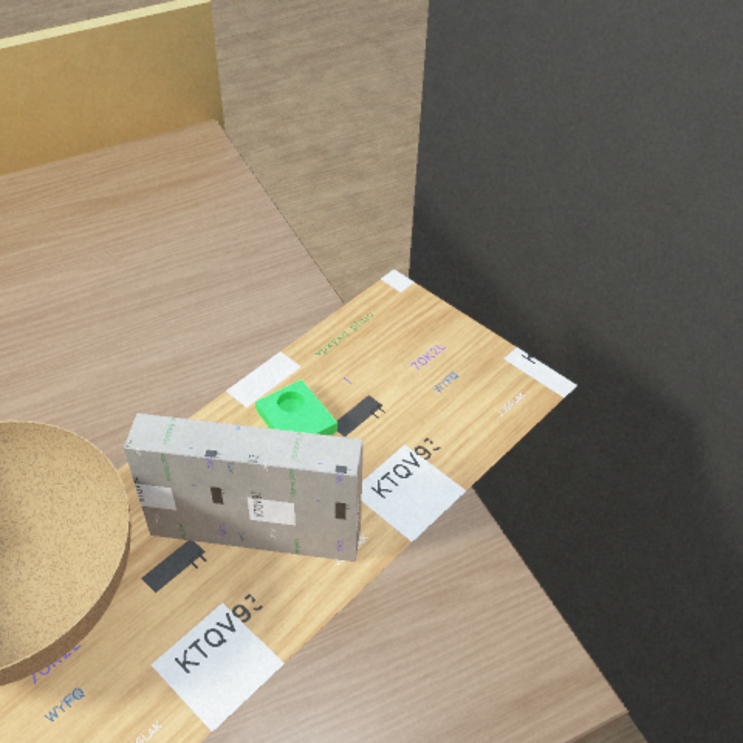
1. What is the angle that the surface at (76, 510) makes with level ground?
48 deg
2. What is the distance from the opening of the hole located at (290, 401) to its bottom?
1.1 centimeters
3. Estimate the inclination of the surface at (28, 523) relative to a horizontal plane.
40 deg
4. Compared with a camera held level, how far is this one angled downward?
49 deg
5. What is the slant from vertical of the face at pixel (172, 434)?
90 deg
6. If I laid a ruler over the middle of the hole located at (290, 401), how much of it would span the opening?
2.5 centimeters
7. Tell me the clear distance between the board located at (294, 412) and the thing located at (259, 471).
6.5 centimeters
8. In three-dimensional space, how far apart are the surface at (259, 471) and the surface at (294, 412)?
17.0 centimeters
